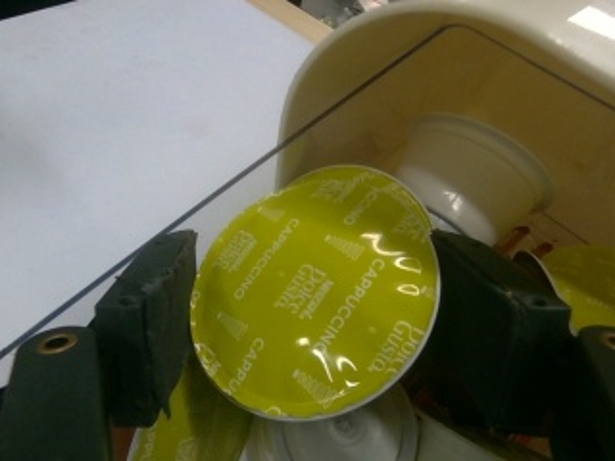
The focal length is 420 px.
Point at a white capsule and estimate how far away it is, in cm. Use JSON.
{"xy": [469, 177], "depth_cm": 12.6}
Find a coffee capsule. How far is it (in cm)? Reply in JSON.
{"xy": [314, 292], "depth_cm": 8.5}
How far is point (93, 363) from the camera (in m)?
0.060
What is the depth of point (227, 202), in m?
0.307
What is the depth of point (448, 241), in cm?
8.8
